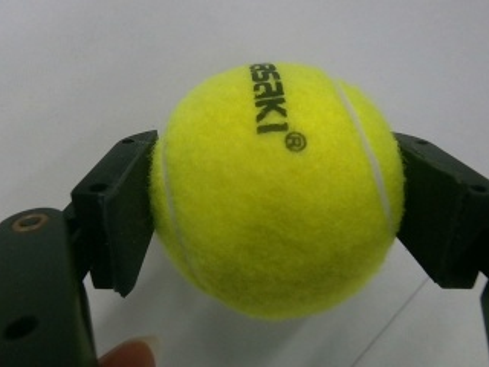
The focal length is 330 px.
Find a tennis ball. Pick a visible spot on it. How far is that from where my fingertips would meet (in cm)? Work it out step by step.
Where the fingertips would meet: pixel (263, 169), depth: about 10.8 cm
Tennis ball: pixel (277, 179), depth: about 7.2 cm
Ahead = object depth - fingertip depth = 7.2 - 10.8 = -3.6 cm
Right of the fingertips: about 0.1 cm
Down from the fingertips: about 0.4 cm
Total distance = sqrt(ahead^2 + right^2 + down^2) = sqrt((-3.6)^2 + 0.1^2 + 0.4^2) = 3.6 cm
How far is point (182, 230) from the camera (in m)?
0.08
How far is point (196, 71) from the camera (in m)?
0.14
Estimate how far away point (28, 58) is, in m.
0.13
